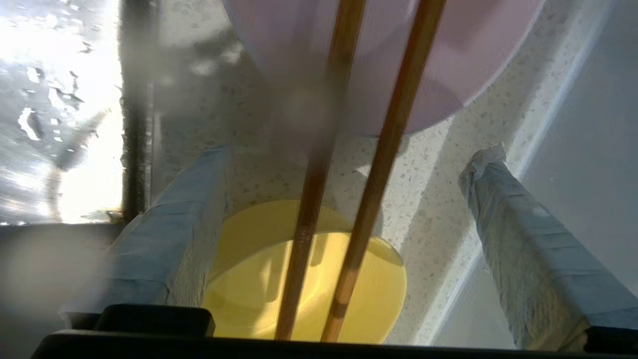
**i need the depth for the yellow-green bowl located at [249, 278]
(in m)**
0.178 m.

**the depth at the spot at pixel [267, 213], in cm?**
15.5 cm.

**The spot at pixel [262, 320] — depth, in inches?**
7.5 in.

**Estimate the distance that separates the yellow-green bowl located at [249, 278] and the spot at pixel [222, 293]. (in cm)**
1.7 cm.

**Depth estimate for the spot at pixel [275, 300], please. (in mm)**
191 mm.

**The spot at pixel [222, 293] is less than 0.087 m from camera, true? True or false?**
False.

